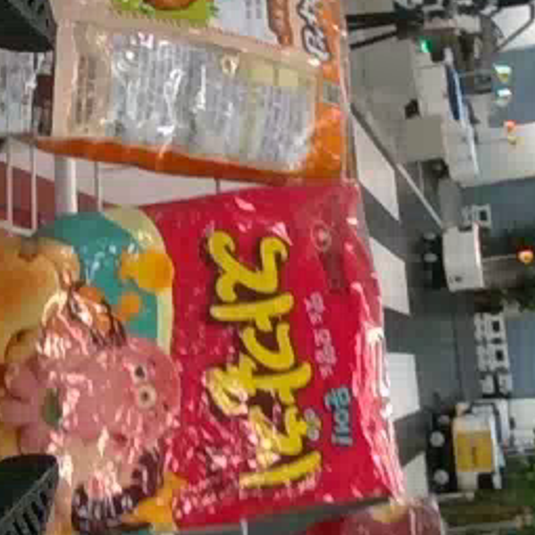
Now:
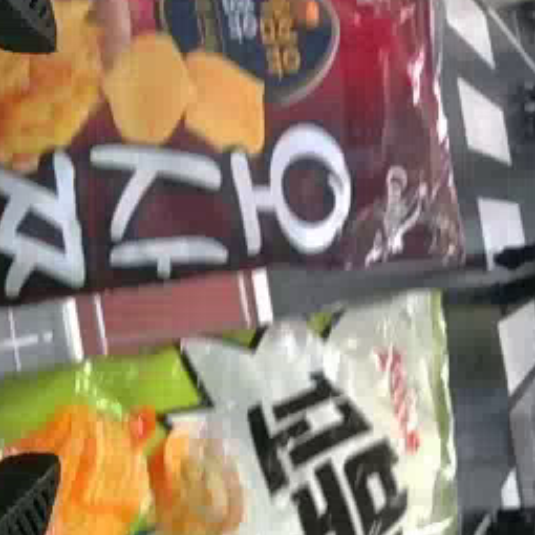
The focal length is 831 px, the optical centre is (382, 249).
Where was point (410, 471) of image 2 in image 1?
out of view
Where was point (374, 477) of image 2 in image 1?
out of view
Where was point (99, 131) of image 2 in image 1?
out of view
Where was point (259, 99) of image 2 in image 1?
out of view
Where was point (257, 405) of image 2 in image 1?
out of view
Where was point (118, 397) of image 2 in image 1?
out of view
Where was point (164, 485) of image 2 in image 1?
out of view
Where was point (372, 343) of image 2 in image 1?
out of view
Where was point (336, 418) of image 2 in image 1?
out of view
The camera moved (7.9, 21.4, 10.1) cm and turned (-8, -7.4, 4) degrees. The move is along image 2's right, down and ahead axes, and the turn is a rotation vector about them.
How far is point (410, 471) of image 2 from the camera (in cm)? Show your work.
Same point in image 1: out of view, so can't triangulate
Depth by eye ~ 34.1 cm
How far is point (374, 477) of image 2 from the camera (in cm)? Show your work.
Same point in image 1: out of view, so can't triangulate
Depth by eye ~ 33.1 cm
